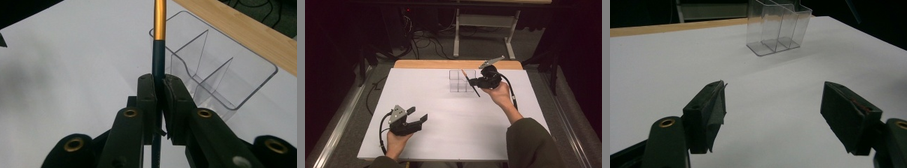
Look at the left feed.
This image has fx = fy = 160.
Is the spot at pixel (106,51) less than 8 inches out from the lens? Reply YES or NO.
NO
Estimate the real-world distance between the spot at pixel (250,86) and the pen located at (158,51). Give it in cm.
15.5 centimetres
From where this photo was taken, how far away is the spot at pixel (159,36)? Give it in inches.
3.3 inches
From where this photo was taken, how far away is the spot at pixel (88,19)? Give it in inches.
15.2 inches
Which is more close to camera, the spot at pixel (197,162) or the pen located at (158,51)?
The spot at pixel (197,162)
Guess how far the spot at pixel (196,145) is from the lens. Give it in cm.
6.5 centimetres
